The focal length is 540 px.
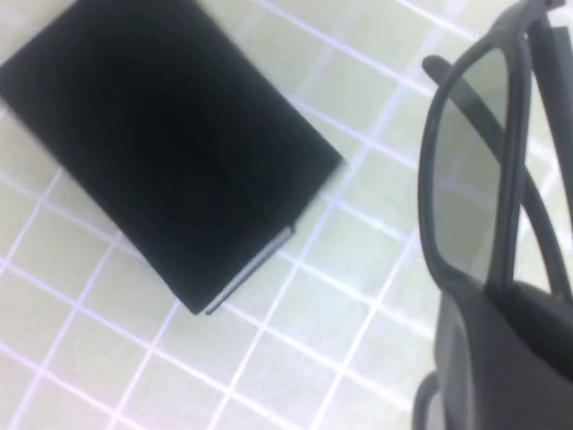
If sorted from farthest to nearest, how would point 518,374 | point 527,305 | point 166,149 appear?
point 166,149 → point 527,305 → point 518,374

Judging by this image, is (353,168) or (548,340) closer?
(548,340)

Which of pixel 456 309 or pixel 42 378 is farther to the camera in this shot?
pixel 42 378

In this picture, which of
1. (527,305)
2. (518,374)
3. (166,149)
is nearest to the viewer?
(518,374)

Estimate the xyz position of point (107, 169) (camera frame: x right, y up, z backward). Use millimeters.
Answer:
(-93, 30, -287)

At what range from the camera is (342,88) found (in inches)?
11.94

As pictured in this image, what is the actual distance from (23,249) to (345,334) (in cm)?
18.3

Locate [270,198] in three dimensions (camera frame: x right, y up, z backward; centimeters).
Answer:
(-0.7, 1.4, -27.8)

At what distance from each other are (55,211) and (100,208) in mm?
35

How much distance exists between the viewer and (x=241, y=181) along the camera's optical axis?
0.280 metres

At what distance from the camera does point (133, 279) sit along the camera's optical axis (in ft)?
0.985

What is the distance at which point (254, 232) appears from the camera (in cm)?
27.2

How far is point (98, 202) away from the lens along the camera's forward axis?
0.287 m

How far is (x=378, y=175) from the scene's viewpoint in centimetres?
29.8

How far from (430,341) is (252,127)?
5.80 inches

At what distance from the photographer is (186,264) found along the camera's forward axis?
0.900 feet

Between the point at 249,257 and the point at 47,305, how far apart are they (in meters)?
0.122

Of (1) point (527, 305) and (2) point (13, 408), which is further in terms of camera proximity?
(2) point (13, 408)

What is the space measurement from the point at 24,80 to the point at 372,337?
0.234 meters

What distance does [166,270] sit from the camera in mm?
280

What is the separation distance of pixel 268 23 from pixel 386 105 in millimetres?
81

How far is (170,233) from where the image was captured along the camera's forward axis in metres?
0.278

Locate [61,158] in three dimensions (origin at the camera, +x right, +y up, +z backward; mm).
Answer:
(-119, 37, -292)
